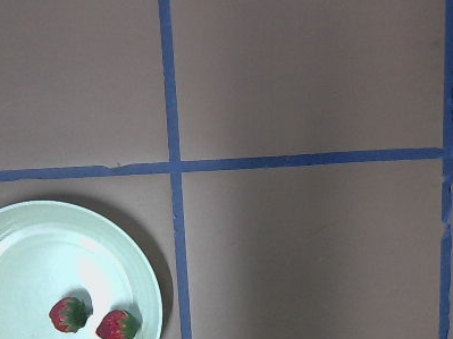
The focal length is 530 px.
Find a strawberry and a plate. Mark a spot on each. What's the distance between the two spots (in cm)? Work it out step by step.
Strawberry: at (117, 328), depth: about 46.3 cm
Plate: at (32, 254), depth: about 47.7 cm
Offset across the image: about 10.2 cm
Depth offset = 47.7 - 46.3 = 1.4 cm
Distance = sqrt(offset across the image^2 + depth offset^2) = sqrt(10.2^2 + 1.4^2) = 10.3 cm
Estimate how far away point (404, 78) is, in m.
0.449
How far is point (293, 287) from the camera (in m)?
0.483
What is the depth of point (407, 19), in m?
0.440
